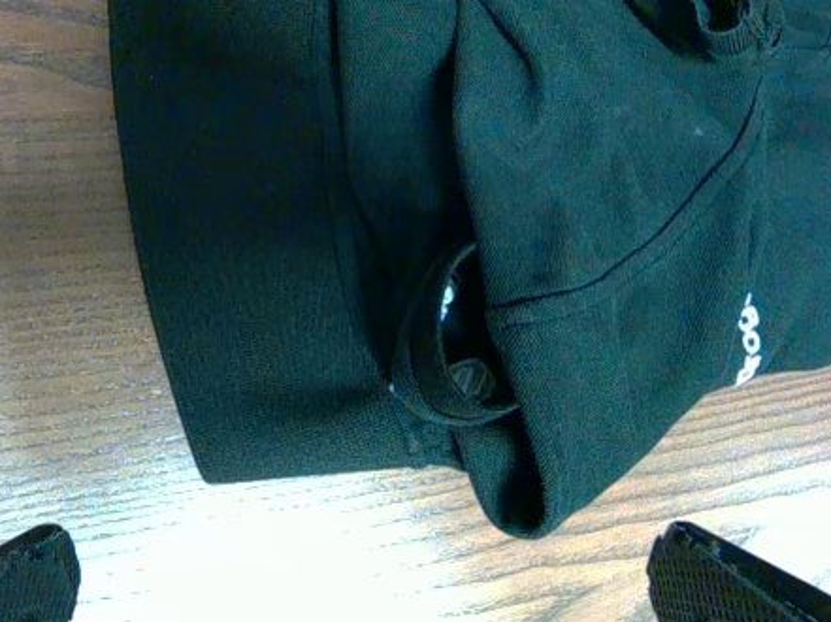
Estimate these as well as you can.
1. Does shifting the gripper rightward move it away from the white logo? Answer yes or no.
No
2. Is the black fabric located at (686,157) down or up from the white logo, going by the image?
Up
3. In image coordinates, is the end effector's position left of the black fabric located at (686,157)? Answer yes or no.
Yes
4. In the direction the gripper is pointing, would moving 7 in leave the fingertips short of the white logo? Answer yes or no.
No
